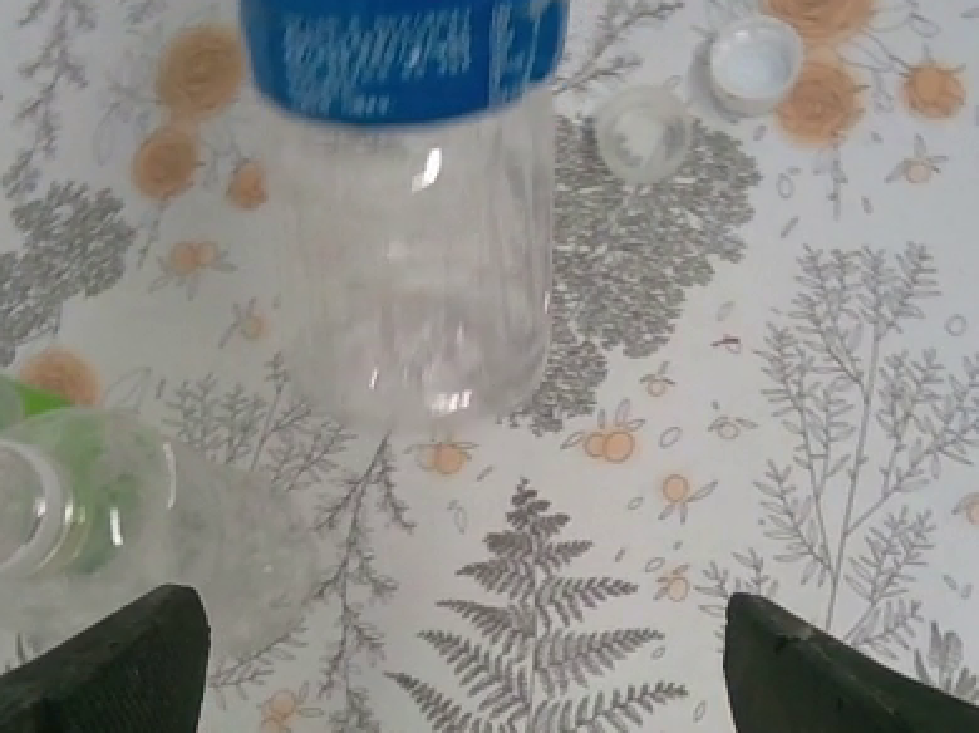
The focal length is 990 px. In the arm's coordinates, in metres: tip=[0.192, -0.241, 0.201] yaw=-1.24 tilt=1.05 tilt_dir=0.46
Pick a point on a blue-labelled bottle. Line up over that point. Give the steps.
Blue-labelled bottle: pixel (402, 6)
Where the gripper would land: (585, 634)
Error right in the picture ≈ -0.009 m
Error up in the picture ≈ 0.098 m
Picture right, in the arm's axes = (cos(yaw), sin(yaw)) = (cos(-1.24), sin(-1.24)) = (0.325, -0.946)
Picture up, in the arm's axes = (-sin(yaw), cos(yaw)) = (0.946, 0.325)
Move = error right · picture right + error up · picture up = -0.009 · (0.325, -0.946) + 0.098 · (0.946, 0.325) = (0.090, 0.040) m
Target = tip + move = (0.192, -0.241) + (0.090, 0.040) = (0.282, -0.201) m
Length of the move = √(0.090² + 0.040²) = 0.098 m
Already lined up (within 0.02 m)? 0.098 ≥ 0.02, so no
